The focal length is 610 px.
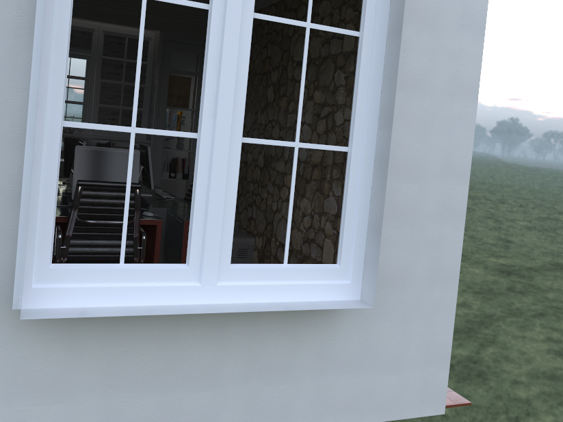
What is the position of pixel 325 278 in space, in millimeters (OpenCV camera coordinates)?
(208, 318, 2893)

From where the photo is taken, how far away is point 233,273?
8.90 feet

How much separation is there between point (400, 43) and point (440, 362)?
177cm

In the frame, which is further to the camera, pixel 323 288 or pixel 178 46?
pixel 178 46

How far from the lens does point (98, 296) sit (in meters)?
2.49

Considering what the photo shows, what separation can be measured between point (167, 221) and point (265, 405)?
2443 mm

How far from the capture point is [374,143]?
287 centimetres

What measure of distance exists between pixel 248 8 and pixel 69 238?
230cm

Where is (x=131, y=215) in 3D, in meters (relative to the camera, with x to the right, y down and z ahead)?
(-1.04, 0.03, 4.24)

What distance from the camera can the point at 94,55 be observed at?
791cm

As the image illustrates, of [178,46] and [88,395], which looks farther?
[178,46]

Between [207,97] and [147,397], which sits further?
[147,397]

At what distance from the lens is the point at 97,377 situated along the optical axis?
2.68 meters

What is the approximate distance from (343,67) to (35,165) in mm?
2865

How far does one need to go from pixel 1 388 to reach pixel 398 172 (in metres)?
2.03

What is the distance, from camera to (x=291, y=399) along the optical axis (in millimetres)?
3060

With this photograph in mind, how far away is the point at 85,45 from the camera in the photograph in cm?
787

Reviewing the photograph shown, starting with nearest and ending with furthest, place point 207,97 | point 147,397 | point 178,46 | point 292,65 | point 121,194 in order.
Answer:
point 207,97 → point 147,397 → point 121,194 → point 292,65 → point 178,46

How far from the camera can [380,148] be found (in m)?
2.84

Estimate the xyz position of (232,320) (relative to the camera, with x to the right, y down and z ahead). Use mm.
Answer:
(-225, 506, 2877)

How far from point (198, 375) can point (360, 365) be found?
85 cm

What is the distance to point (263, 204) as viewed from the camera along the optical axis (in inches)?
239

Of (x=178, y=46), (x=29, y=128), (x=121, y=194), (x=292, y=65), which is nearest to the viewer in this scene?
(x=29, y=128)
